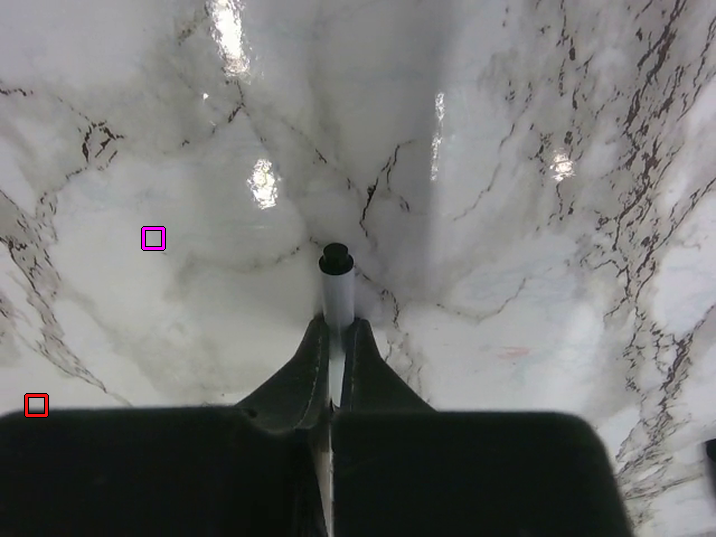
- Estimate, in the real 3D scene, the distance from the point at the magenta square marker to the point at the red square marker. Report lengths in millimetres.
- Somewhere around 121mm.
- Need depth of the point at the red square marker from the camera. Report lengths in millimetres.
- Roughly 187mm from the viewpoint.
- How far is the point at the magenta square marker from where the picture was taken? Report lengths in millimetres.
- Around 127mm.
